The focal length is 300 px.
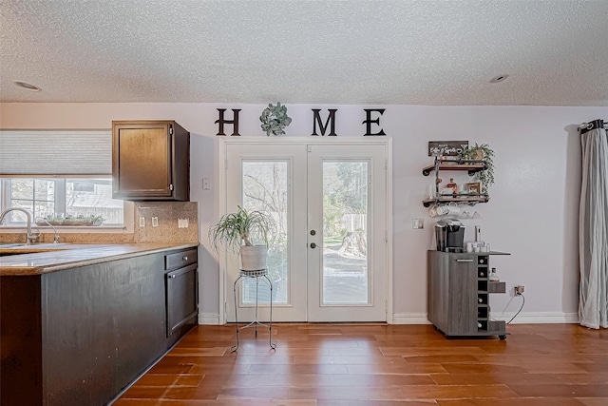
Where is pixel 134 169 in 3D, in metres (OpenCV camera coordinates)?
(-1.64, -0.32, 2.91)

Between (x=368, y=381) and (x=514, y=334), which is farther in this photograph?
(x=514, y=334)

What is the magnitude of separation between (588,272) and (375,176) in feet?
8.14

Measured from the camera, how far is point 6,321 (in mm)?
1389

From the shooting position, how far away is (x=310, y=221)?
335cm

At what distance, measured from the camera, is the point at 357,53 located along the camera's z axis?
236 centimetres

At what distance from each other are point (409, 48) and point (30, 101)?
12.8ft

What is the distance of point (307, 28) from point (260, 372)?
8.17ft

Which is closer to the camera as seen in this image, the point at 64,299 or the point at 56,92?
the point at 64,299

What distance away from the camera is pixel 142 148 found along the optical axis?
2912mm

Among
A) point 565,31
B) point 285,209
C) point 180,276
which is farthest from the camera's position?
point 285,209

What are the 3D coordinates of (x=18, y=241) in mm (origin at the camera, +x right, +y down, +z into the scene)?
(-3081, 420, 3258)

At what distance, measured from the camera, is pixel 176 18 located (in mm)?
1936

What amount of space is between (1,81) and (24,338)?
2.71 metres

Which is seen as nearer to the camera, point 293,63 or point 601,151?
point 293,63

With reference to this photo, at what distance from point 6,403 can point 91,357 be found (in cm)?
37

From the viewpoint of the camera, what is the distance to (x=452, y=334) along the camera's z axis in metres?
2.88

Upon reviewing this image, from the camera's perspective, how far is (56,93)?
3096mm

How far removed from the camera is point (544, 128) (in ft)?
11.2

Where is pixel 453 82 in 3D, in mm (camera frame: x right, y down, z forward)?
(1407, -1134, 2838)

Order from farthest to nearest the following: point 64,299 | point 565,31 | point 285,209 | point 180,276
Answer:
1. point 285,209
2. point 180,276
3. point 565,31
4. point 64,299

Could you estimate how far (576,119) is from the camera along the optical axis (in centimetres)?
341

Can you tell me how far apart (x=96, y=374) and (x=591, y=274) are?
177 inches
